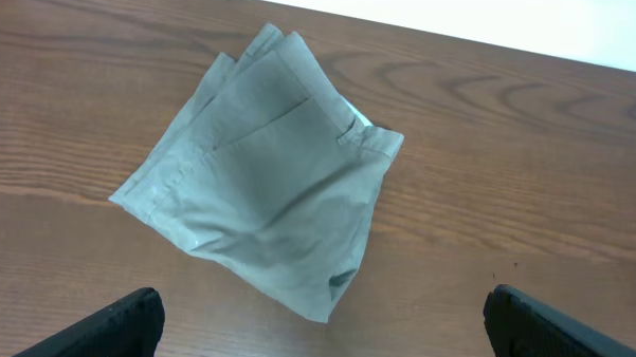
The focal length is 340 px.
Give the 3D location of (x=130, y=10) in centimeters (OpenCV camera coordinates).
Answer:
(-27.3, -24.6, 50.5)

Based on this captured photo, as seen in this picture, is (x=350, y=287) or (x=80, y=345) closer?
(x=80, y=345)

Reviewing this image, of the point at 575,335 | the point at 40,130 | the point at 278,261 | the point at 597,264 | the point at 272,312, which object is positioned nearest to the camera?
the point at 575,335

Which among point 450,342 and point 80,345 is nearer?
point 80,345

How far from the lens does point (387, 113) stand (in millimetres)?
502

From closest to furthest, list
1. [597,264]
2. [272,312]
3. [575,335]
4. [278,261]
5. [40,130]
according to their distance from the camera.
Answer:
[575,335] < [278,261] < [272,312] < [40,130] < [597,264]

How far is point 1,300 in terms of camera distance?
0.363 meters

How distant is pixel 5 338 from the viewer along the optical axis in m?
0.352

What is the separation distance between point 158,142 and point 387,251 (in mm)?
310

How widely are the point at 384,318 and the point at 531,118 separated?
391 mm

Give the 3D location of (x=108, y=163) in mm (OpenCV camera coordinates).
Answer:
(-258, -19, 426)

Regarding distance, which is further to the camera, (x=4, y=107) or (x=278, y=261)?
(x=4, y=107)

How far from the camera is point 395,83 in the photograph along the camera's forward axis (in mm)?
522

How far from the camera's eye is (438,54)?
552mm

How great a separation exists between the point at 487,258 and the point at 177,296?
38.9 centimetres

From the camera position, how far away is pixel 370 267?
1.395 feet

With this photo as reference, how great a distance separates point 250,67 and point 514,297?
0.403 metres

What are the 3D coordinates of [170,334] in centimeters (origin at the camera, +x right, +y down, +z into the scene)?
(-16.0, 17.0, 37.2)

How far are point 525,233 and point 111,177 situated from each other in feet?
1.795

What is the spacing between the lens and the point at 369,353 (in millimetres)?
392

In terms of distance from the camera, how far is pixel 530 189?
492mm

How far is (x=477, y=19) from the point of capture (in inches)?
20.99
